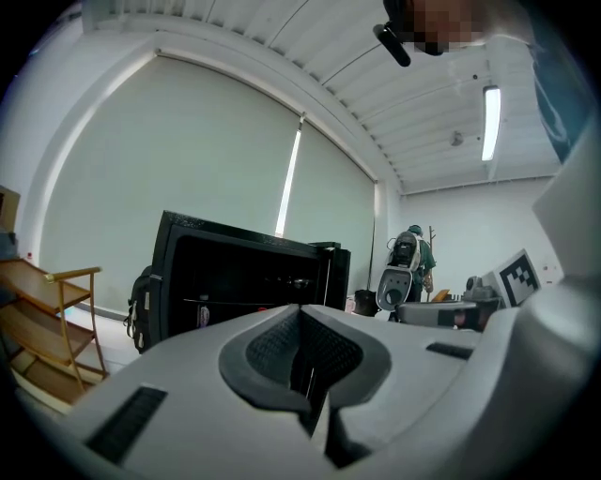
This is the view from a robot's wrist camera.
In this image, which is closer: the spot at column 277, row 161 or the spot at column 332, row 157?
spot at column 277, row 161

From where this photo was taken, how far away is the spot at column 234, row 161, in feet? Round it.
3

Compared with the spot at column 339, row 241, is the spot at column 259, row 150 farther from the camera?
nope

Who's closer to the camera, the spot at column 417, row 164 or the spot at column 322, row 124?
spot at column 322, row 124

Please compute the straight-line distance between the spot at column 332, row 157 and the spot at column 234, row 161. Measure in feet. Round it.
4

